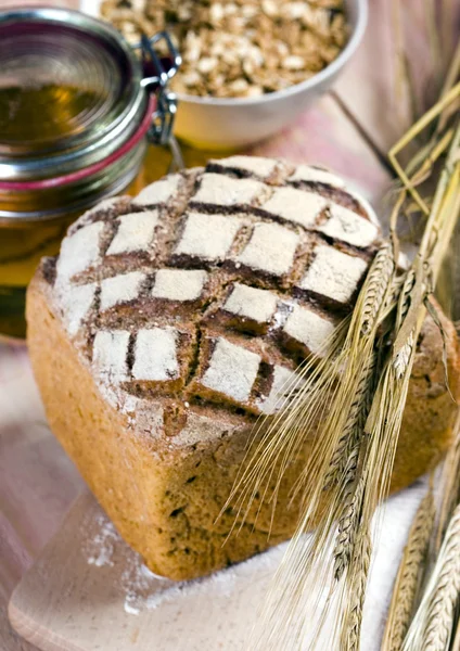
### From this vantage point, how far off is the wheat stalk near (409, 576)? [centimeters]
Estimated at 45.0 cm.

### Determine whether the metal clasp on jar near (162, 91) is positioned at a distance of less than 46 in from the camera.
yes

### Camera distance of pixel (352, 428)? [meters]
Close to 0.408 m.

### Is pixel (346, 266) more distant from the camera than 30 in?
no

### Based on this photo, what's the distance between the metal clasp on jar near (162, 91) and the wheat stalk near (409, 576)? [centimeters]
Somewhere around 21.5 cm.

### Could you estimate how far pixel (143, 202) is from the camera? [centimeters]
46.1 cm or so.

